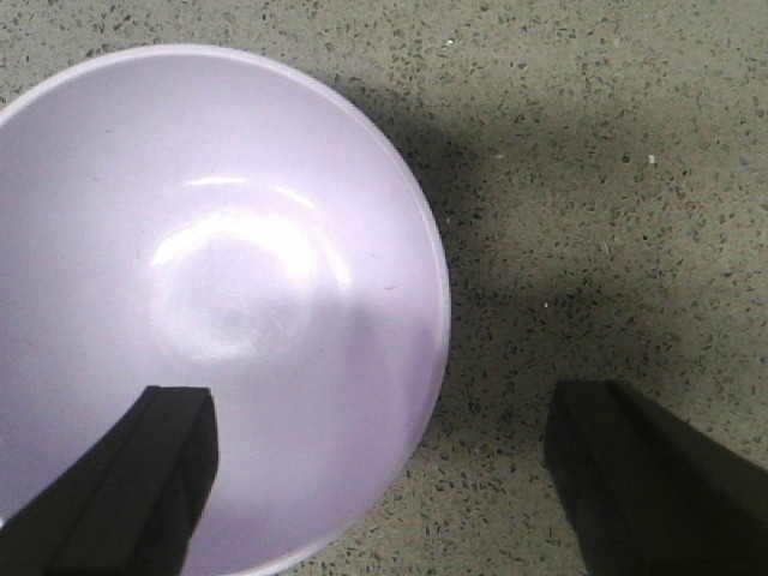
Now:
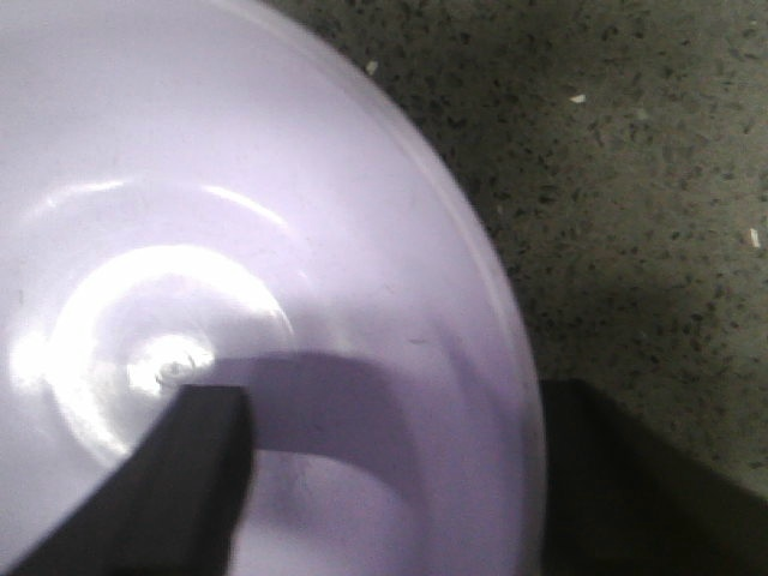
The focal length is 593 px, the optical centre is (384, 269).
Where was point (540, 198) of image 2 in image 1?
[473, 215]
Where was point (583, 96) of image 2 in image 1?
[502, 155]
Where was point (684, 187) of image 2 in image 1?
[563, 214]
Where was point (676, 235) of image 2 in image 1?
[558, 243]
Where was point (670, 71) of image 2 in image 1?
[555, 143]
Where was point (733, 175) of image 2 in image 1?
[594, 208]
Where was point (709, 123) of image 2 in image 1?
[579, 176]
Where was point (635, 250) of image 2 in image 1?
[532, 251]
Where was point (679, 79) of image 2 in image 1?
[561, 148]
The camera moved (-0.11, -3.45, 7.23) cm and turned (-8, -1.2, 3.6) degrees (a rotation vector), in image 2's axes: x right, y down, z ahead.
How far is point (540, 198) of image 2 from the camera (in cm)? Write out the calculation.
In image 1: (473, 215)
Lens distortion: small
Corrected for the turn = (473, 215) rotated by (8, 1.2, -3.6) degrees = (482, 124)
Disparity in y = 124 - 198 = -74 px
Pixels from centre = 124 - 269 = -145 px
Depth = (focal length * move down - pixels from centre * move ahead) / disparity = (593 * (-3.45) - (-145) * 7.23) / (-74) = (-2045.85 - (-1048.35)) / (-74) = -997.5 / (-74) = 13.5 cm
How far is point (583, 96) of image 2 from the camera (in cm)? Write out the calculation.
In image 1: (502, 155)
Lens distortion: small
Corrected for the turn = (502, 155) rotated by (8, 1.2, -3.6) degrees = (509, 57)
Disparity in x = 509 - 583 = -74 px
Pixels from centre = 509 - 384 = 125 px
Depth = (focal length * move right - pixels from centre * move ahead) / disparity = (593 * (-0.11) - 125 * 7.23) / (-74) = (-65.23 - 903.75) / (-74) = -968.98 / (-74) = 13.1 cm
